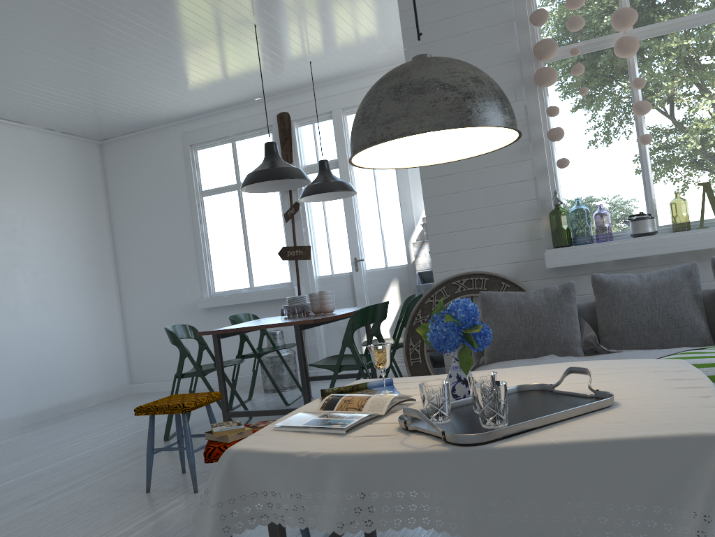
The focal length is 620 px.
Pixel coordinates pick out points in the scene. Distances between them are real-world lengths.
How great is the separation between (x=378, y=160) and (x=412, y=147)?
161mm

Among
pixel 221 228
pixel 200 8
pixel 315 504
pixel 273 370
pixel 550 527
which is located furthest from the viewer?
pixel 221 228

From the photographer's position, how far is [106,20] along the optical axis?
17.5ft

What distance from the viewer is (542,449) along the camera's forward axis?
1.53m

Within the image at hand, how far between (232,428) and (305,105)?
5.82 m

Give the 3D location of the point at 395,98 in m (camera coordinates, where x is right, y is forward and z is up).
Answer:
(0.12, 1.93, 0.57)

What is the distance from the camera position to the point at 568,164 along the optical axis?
4.38 meters

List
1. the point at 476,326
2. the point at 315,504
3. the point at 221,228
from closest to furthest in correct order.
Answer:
the point at 315,504 < the point at 476,326 < the point at 221,228

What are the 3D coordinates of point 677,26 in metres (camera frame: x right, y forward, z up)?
(2.19, 4.24, 1.73)

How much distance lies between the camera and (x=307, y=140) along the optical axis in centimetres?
786

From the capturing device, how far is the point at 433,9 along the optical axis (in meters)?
4.79

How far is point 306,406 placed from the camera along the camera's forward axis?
238 centimetres

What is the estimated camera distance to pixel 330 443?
1806 mm

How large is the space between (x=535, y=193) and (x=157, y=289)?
590 centimetres

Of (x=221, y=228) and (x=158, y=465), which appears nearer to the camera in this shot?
(x=158, y=465)

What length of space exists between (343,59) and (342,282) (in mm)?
2635

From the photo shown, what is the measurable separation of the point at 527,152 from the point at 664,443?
3.43 meters

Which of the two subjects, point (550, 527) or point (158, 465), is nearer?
point (550, 527)

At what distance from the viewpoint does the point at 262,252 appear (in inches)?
321

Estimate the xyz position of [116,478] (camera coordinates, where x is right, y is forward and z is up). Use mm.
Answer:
(-1724, 4425, -1419)

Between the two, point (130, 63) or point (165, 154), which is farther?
point (165, 154)

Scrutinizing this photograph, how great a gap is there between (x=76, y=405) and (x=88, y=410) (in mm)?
271

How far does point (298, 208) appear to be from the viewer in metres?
7.58
